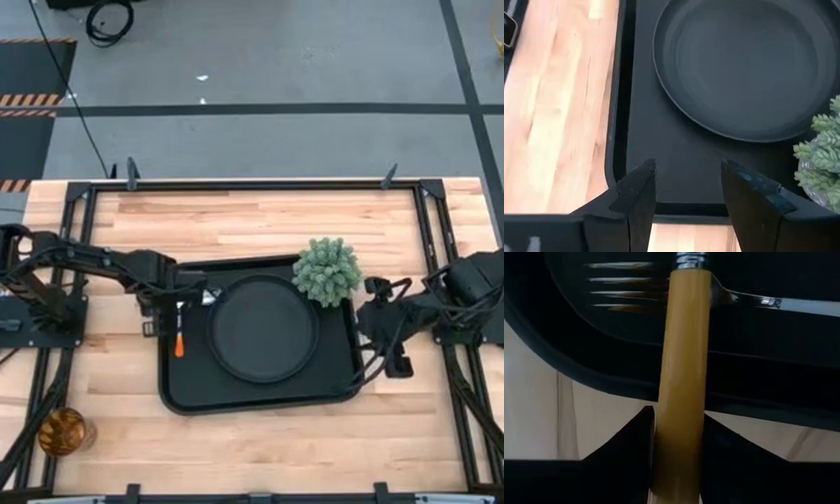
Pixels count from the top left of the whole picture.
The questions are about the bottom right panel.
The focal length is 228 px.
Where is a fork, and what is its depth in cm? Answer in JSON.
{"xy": [621, 294], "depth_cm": 11.3}
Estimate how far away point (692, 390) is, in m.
0.08
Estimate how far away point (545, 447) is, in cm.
17.7
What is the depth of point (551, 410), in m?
0.16
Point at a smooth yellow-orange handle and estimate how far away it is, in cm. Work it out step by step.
Position in the image: (682, 378)
Opposite edges: (660, 376), (706, 379)
Size in the image = √((706 - 660)² + (379 - 376)²) = 46 px
Physical size ≈ 1.7 cm
Distance from the camera = focal length × physical size / size in the image = 228 × 1.7 / 46 = 8.4 cm
